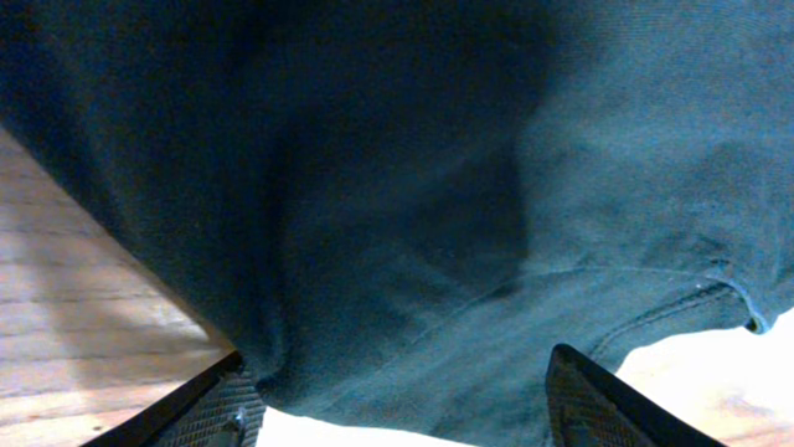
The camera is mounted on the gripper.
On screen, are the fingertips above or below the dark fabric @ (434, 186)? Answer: below
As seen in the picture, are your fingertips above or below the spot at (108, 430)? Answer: above
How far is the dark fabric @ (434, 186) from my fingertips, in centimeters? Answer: 4.3
